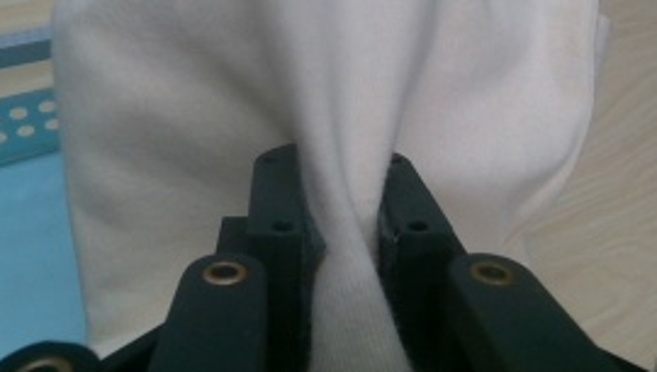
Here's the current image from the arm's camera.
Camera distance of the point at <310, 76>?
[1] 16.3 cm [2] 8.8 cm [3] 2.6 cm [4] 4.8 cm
2
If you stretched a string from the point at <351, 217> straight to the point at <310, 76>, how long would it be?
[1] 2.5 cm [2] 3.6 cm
1
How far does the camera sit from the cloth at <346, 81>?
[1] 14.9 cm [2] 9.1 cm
2
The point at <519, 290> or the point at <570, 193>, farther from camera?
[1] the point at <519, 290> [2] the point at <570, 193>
2
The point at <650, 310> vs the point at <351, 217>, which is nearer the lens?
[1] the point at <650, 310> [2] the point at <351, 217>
2
